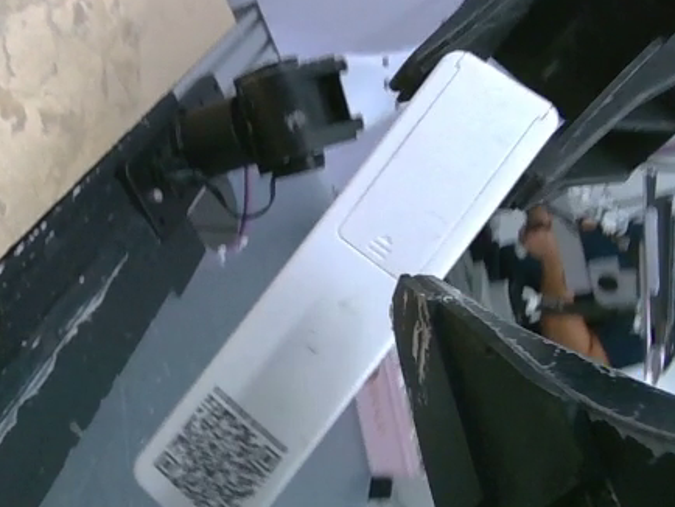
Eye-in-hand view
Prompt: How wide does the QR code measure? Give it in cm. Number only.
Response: 2.5

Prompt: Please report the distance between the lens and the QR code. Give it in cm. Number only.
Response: 17.5

